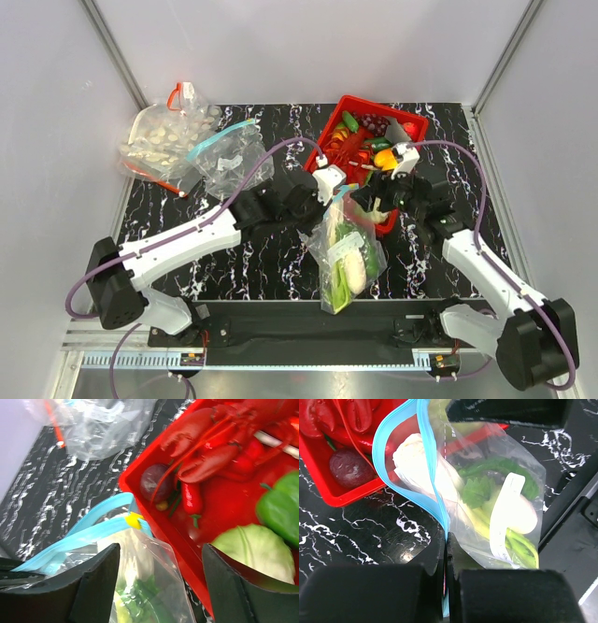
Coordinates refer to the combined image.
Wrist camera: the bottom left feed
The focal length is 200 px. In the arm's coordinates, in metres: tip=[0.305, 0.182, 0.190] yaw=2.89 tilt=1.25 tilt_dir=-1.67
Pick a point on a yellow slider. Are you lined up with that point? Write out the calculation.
Yellow slider: at (133, 520)
Going straight down, the gripper lands at: (210, 569)
Gap right in the image ≈ -0.014 m
Gap up in the image ≈ 0.019 m
Image right, in the arm's axes = (cos(yaw), sin(yaw)) = (cos(2.89), sin(2.89)) = (-0.969, 0.249)
Image up, in the arm's axes = (-sin(yaw), cos(yaw)) = (-0.249, -0.969)
Move = gap right · image right + gap up · image up = -0.014 · (-0.969, 0.249) + 0.019 · (-0.249, -0.969) = (0.009, -0.022) m
Goal = tip + move = (0.305, 0.182) + (0.009, -0.022) = (0.314, 0.160) m
Distance to move = √(0.009² + (-0.022)²) = 0.024 m
Lined up (within 0.02 m)? 0.024 ≥ 0.02, so no
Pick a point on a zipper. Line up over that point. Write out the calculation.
Zipper: at (75, 540)
Going straight down, the gripper lands at: (210, 569)
Gap right in the image ≈ -0.062 m
Gap up in the image ≈ 0.007 m
Image right, in the arm's axes = (cos(yaw), sin(yaw)) = (cos(2.89), sin(2.89)) = (-0.969, 0.249)
Image up, in the arm's axes = (-sin(yaw), cos(yaw)) = (-0.249, -0.969)
Move = gap right · image right + gap up · image up = -0.062 · (-0.969, 0.249) + 0.007 · (-0.249, -0.969) = (0.058, -0.022) m
Goal = tip + move = (0.305, 0.182) + (0.058, -0.022) = (0.363, 0.160) m
Distance to move = √(0.058² + (-0.022)²) = 0.062 m
Lined up before moving (within 0.02 m)? 0.062 ≥ 0.02, so no
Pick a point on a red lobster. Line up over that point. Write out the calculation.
Red lobster: at (213, 462)
Going straight down, the gripper lands at: (210, 569)
Gap right in the image ≈ 0.034 m
Gap up in the image ≈ 0.125 m
Image right, in the arm's axes = (cos(yaw), sin(yaw)) = (cos(2.89), sin(2.89)) = (-0.969, 0.249)
Image up, in the arm's axes = (-sin(yaw), cos(yaw)) = (-0.249, -0.969)
Move = gap right · image right + gap up · image up = 0.034 · (-0.969, 0.249) + 0.125 · (-0.249, -0.969) = (-0.064, -0.113) m
Goal = tip + move = (0.305, 0.182) + (-0.064, -0.113) = (0.241, 0.069) m
Distance to move = √((-0.064)² + (-0.113)²) = 0.130 m
Lined up before moving (within 0.02 m)? 0.130 ≥ 0.02, so no
